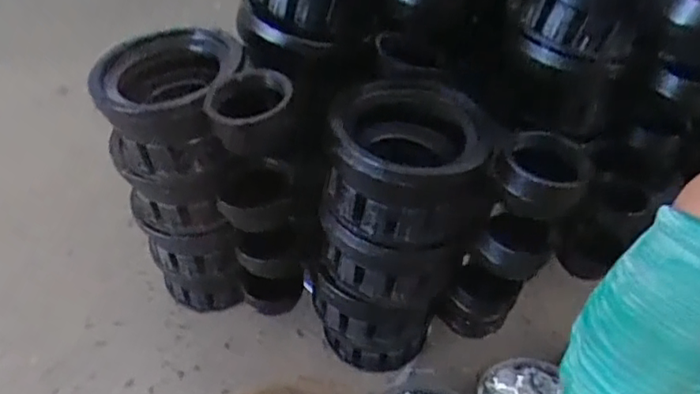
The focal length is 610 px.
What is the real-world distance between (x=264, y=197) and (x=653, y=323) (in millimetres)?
396

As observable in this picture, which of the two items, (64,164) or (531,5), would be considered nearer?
(531,5)

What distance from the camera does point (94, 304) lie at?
79.7 centimetres

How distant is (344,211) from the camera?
0.55 metres

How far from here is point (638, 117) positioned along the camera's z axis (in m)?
0.62

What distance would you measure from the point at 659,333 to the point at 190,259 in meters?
0.53

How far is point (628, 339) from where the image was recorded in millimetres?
314

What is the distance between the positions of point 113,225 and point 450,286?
1.700 feet

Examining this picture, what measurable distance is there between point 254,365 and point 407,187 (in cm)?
36.8

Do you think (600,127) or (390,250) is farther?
(600,127)

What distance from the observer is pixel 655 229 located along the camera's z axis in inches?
12.88

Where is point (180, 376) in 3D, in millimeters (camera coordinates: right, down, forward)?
(-208, 220, 742)

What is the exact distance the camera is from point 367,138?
58.3 centimetres

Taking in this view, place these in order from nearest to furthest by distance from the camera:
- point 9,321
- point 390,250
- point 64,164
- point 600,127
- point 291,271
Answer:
point 390,250, point 600,127, point 291,271, point 9,321, point 64,164

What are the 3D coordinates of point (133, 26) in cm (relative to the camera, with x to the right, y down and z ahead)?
(-44.6, -35.1, 125.0)

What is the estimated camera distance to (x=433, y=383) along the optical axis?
727mm

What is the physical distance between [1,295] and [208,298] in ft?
0.99

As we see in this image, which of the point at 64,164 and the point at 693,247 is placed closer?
the point at 693,247

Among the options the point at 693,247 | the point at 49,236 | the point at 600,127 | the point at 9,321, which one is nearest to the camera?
the point at 693,247

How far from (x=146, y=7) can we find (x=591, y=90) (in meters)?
0.94

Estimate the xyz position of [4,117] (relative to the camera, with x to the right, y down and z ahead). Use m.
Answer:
(-0.598, -0.137, 1.047)

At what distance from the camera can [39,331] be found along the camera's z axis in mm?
776

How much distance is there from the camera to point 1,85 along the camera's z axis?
3.451ft
